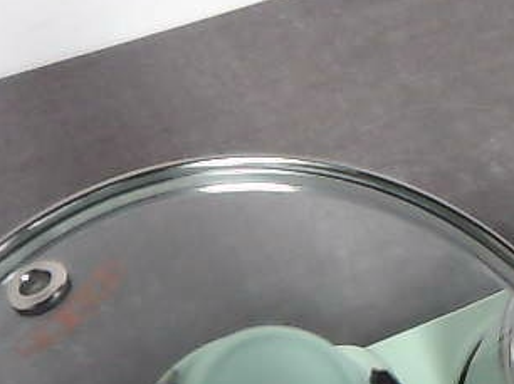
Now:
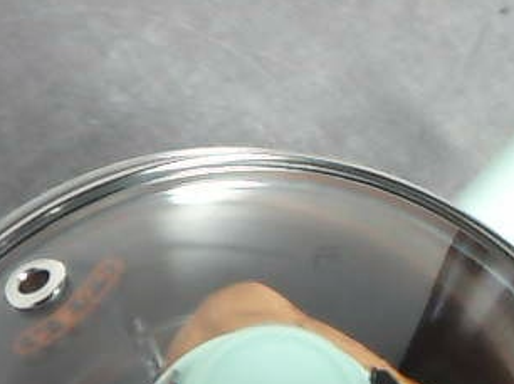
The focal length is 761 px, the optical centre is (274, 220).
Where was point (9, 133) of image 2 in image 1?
[426, 183]
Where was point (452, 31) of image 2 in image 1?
out of view
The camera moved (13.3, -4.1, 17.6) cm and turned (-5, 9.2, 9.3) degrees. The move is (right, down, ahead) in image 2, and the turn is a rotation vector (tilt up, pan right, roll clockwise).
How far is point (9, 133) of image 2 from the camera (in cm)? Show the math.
In image 1: (426, 183)
Lens distortion: small
Corrected for the turn = (426, 183) rotated by (5, -9.2, -9.3) degrees = (290, 103)
Parallax in x = 290 − 9 = 281 px
Pixels from centre = 290 − 274 = 16 px
Depth = (focal length × move right − pixels from centre × move ahead) / parallax = (761 × 13.3 − 16 × 17.6) / 281 = (10121.3 − 281.6) / 281 = 9839.7 / 281 = 35.0 cm
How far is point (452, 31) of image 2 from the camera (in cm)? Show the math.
In image 1: out of view, so can't triangulate
Estimated depth ≈ 41.0 cm
